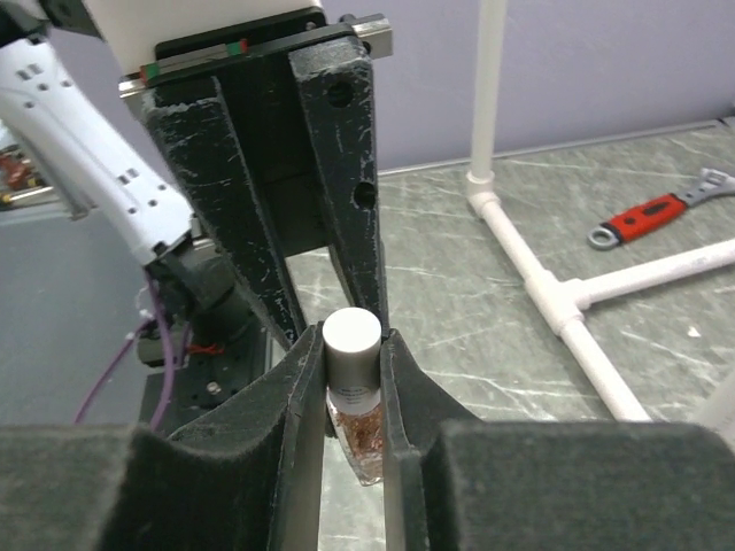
<question>How far from the camera would you say the point at (x=555, y=281) is in centimeters? Digits only.</question>
<answer>52</answer>
<question>Measure how far the point at (x=562, y=476) and the point at (x=408, y=160) are from each other. (in centimeters) Digits only.</question>
<answer>77</answer>
<question>The point at (x=209, y=335) — depth in centimeters? Digits only.</question>
<answer>52</answer>
<question>Quick one: how much further out is the point at (x=562, y=272) than the point at (x=162, y=59) in centimeters? Digits only.</question>
<answer>43</answer>
<question>the point at (x=408, y=160) or the point at (x=562, y=476) nearer to camera</question>
<answer>point at (x=562, y=476)</answer>
<question>Please report the distance between the lens and the point at (x=253, y=218). (in centimeters) Digits only.</question>
<answer>15</answer>
